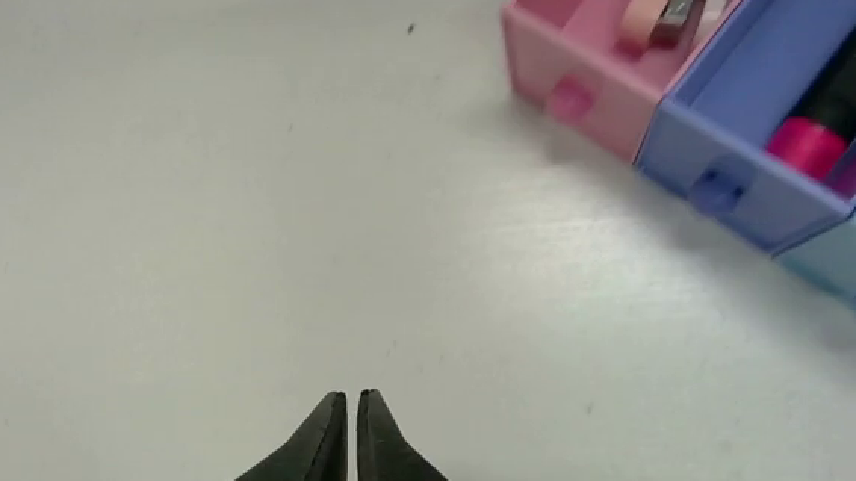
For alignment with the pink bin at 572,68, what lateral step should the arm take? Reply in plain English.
Just about 0.089 m right.

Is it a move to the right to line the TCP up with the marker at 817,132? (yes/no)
yes

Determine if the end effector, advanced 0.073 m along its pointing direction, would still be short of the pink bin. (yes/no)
yes

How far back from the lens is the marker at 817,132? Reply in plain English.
Around 0.252 m.

